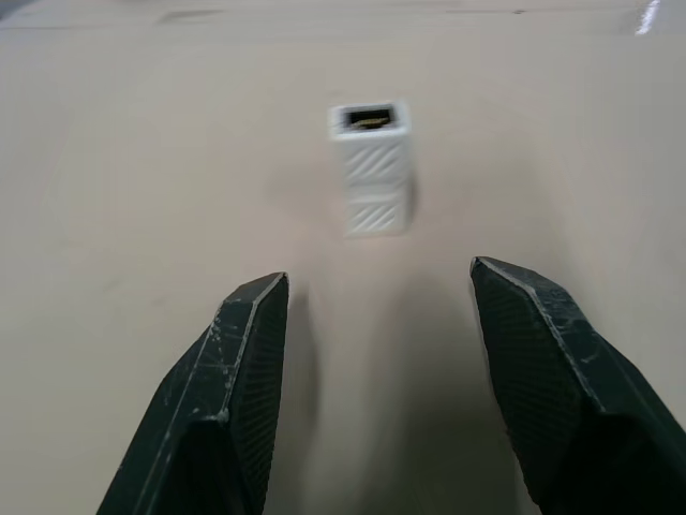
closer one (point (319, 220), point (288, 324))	point (288, 324)
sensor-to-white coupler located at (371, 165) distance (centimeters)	10.8
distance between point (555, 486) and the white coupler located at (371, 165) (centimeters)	7.8
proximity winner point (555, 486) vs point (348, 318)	point (555, 486)
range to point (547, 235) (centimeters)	11.8
